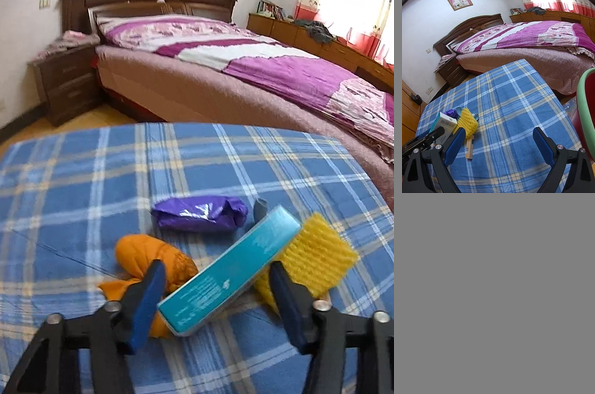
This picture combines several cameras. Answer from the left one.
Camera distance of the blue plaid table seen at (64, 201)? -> About 16.9 cm.
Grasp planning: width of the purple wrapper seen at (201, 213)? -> Roughly 2.9 cm.
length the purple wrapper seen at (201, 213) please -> I'd put the purple wrapper seen at (201, 213) at 7.2 cm.
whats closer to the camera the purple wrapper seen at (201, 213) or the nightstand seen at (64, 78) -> The purple wrapper.
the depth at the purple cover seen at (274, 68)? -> It's 70.0 cm away.
